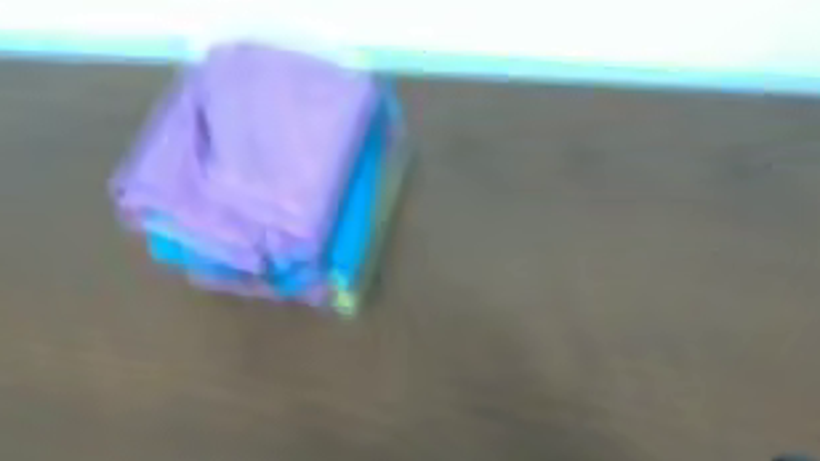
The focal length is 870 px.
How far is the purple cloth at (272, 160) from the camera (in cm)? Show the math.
Physical size: about 11.6 cm
Edges: (155, 117), (344, 187)
Size in the image = sqrt((344 - 155)^2 + (187 - 117)^2) = 202 px
Distance from the camera = focal length * physical size / size in the image = 870 * 11.6 / 202 = 50.0 cm
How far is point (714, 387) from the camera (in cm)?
47.7
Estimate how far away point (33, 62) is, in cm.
77.4
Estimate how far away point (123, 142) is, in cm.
67.7
